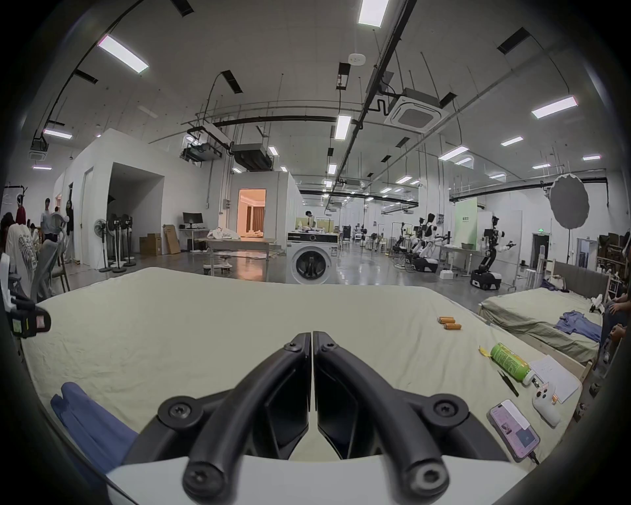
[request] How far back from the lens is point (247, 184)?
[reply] 6.68 meters
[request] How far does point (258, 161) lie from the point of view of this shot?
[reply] 5.73 meters
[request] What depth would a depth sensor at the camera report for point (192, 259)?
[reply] 4.16 meters
